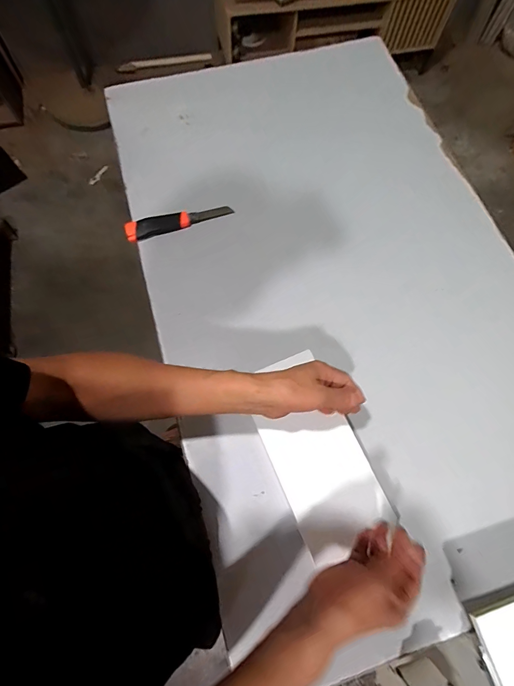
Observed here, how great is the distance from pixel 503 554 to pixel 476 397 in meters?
0.257

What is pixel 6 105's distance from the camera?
6.165ft

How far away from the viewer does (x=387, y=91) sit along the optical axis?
0.847m

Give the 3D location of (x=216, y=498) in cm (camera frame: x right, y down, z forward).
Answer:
(-6.3, 23.8, 54.3)

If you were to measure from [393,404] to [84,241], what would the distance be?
60.18 inches

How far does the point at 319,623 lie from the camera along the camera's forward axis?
0.346m

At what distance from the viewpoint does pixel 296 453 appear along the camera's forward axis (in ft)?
1.766

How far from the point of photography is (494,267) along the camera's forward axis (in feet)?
2.221

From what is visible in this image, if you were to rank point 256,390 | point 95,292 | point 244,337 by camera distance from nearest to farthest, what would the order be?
point 256,390
point 244,337
point 95,292

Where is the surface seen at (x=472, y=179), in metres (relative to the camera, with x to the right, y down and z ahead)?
(1.200, -0.914, 1.971)

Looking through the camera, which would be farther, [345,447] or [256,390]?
[345,447]

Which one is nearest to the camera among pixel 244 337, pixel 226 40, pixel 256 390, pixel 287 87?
pixel 256 390

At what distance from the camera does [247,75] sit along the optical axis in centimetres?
80.6

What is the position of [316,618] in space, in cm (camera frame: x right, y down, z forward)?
(5.9, 27.2, 34.9)

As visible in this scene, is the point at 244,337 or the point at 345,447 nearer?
the point at 345,447

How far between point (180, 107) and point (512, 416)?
931 mm

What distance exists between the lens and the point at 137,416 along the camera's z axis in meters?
0.424

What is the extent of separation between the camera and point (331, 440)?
21.24 inches

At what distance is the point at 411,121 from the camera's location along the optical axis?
0.826m

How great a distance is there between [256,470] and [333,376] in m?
0.210

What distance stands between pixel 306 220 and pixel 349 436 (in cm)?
48.0

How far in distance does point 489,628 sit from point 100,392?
0.522 m

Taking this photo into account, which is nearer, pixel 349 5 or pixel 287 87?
pixel 287 87
